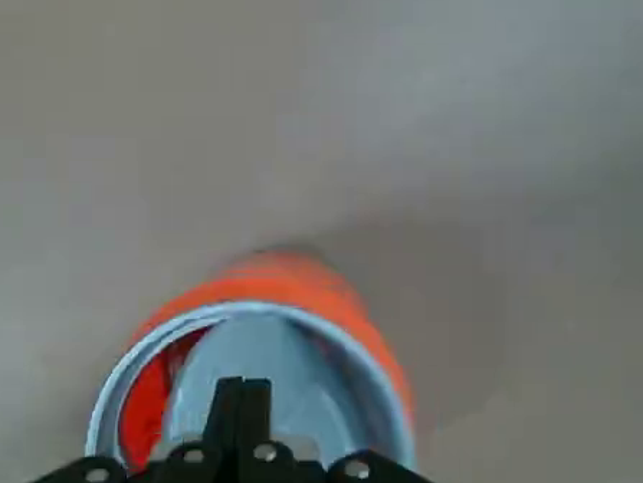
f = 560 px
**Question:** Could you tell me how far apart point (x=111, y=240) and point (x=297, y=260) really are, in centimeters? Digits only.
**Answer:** 16.5

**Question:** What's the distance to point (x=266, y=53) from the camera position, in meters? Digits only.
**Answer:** 0.462

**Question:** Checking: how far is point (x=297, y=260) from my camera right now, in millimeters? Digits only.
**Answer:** 453

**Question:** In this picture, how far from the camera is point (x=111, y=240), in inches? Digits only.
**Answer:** 18.6

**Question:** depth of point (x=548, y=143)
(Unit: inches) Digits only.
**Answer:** 18.5

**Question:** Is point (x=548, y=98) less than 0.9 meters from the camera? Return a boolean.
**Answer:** True

